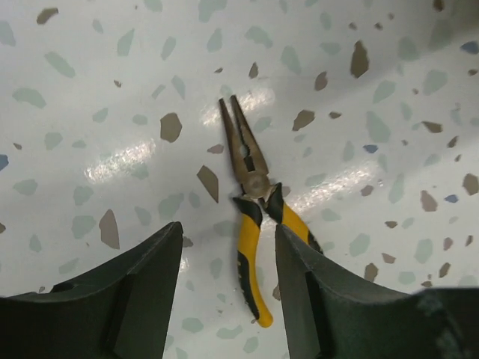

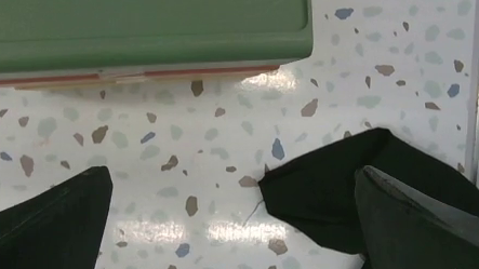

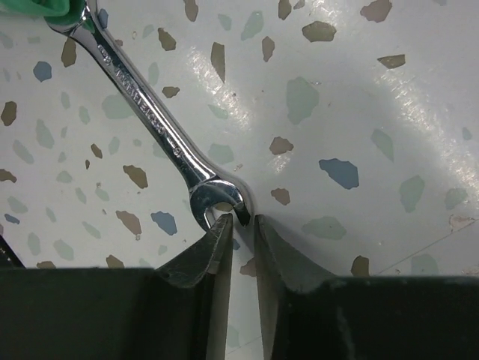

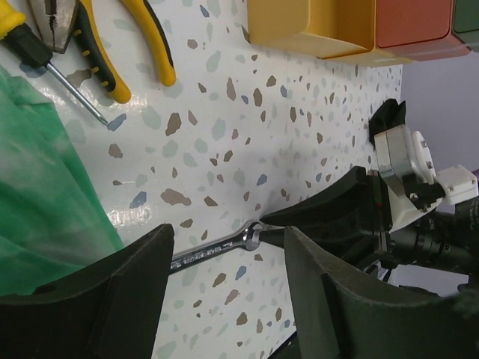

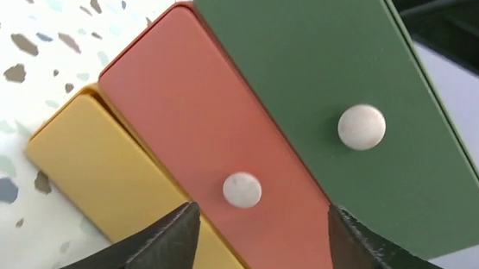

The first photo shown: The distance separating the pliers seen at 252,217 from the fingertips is 0.052 m.
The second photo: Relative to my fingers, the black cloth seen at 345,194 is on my right.
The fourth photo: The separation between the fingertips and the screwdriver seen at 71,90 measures 0.122 m.
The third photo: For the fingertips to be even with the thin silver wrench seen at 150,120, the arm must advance 0.048 m.
